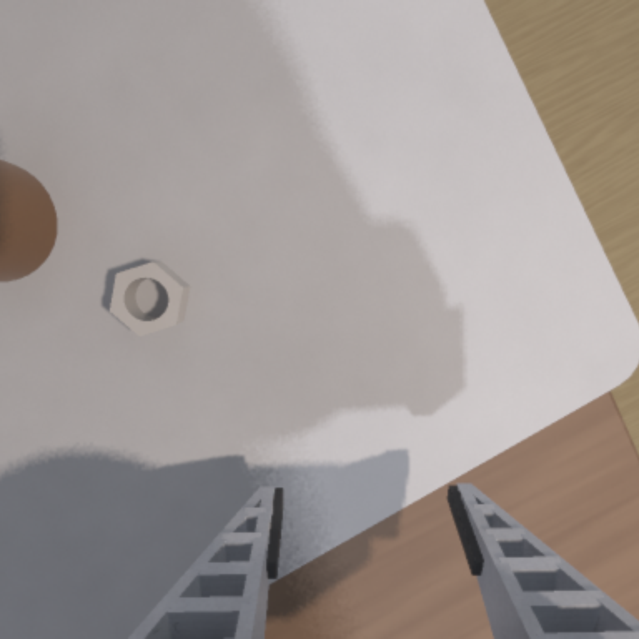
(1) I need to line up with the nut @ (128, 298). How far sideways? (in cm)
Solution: left 6.9 centimetres
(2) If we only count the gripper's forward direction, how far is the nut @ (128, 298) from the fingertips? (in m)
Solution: 0.030 metres
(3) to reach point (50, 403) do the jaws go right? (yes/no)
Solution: no
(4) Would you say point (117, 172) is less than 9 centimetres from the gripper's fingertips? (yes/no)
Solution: no
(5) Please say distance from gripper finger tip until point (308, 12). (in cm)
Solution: 14.1 centimetres
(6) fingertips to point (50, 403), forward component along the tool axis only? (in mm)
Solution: 25 millimetres
